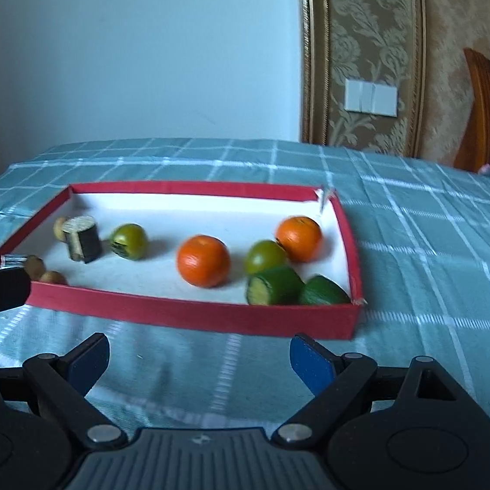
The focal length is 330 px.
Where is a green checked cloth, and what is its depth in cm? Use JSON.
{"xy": [458, 282], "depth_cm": 24.9}
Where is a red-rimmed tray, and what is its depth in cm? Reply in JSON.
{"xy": [238, 220], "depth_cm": 35.2}
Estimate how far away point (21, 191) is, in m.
0.495
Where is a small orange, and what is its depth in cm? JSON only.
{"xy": [202, 255], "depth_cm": 25.4}
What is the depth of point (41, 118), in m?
0.841
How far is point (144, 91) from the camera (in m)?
0.816
